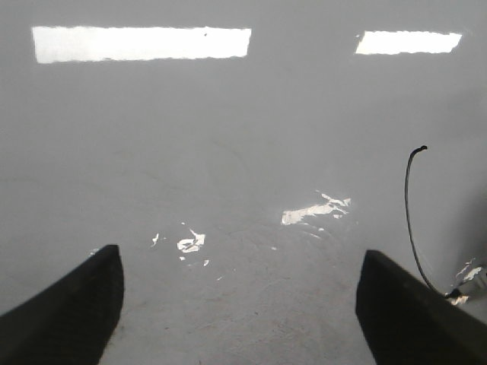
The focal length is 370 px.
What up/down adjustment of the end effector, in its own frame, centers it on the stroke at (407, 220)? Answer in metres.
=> 0.059 down
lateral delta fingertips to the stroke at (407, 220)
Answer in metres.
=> 0.119 to the right
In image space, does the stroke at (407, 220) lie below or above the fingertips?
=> above
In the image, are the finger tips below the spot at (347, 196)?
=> yes
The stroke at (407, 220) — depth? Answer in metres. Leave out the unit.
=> 0.271
